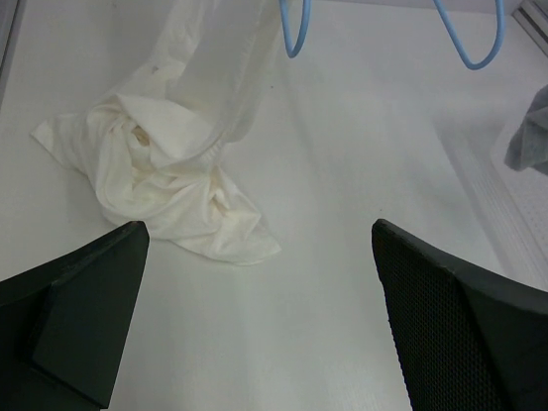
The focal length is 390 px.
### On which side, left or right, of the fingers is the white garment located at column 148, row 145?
Easy: left.

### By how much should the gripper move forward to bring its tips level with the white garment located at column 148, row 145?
Close to 7.9 inches.

